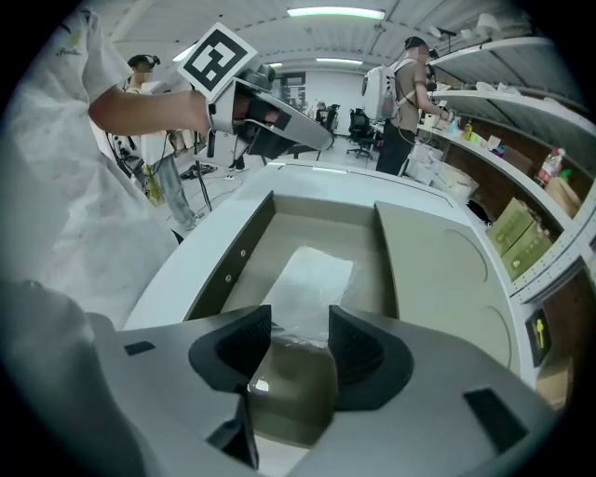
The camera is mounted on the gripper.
What is the range offset of the spot at pixel (268,176) behind the spot at pixel (367,295) (cm)? Return JSON.
Answer:
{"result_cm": 20.7}
Give the depth of the spot at pixel (371,149) relative to the camera. Use cm. Return JSON.
Answer:
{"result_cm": 323.7}
In this image, which is closer: the spot at pixel (361,153) or the spot at pixel (385,171)? Return JSON.
Answer:
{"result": "spot at pixel (385,171)"}
If you measured from the camera, would the spot at pixel (289,211) or the spot at pixel (289,341) be closer? Return JSON.
Answer:
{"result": "spot at pixel (289,341)"}
